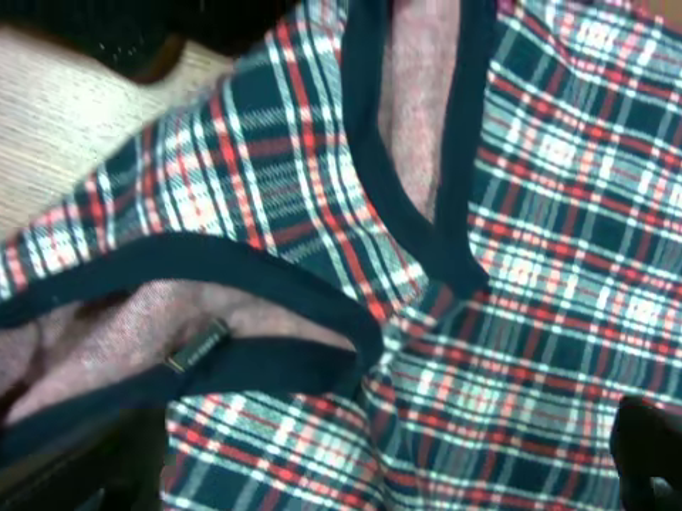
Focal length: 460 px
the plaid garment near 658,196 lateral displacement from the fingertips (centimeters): right by 16.0
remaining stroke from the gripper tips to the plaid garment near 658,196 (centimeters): 19.3
